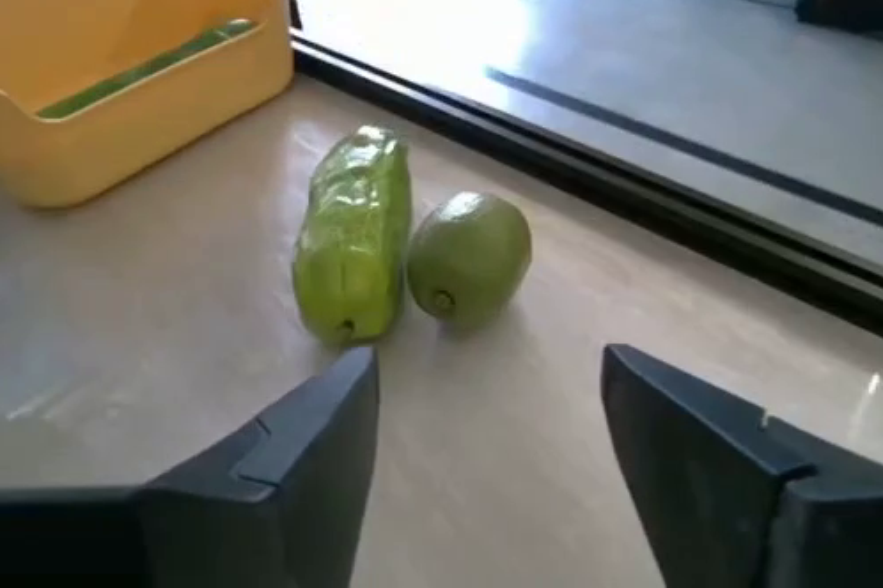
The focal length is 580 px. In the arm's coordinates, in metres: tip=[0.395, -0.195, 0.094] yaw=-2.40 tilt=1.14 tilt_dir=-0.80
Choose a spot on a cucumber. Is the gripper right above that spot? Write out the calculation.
Cucumber: pixel (351, 243)
Where the gripper would land: (500, 554)
Gap right in the picture: about -0.051 m
Gap up in the picture: about 0.101 m
Picture right, in the arm's axes = (cos(yaw), sin(yaw)) = (cos(-2.40), sin(-2.40)) = (-0.737, -0.675)
Picture up, in the arm's axes = (-sin(yaw), cos(yaw)) = (0.675, -0.737)
Move = gap right * picture right + gap up * picture up = -0.051 * (-0.737, -0.675) + 0.101 * (0.675, -0.737) = (0.106, -0.040) m
Target = tip + move = (0.395, -0.195) + (0.106, -0.040) = (0.501, -0.235) m
Distance to move = sqrt(0.106^2 + (-0.040)^2) = 0.113 m
Lined up (within 0.02 m)? 0.113 >= 0.02, so no
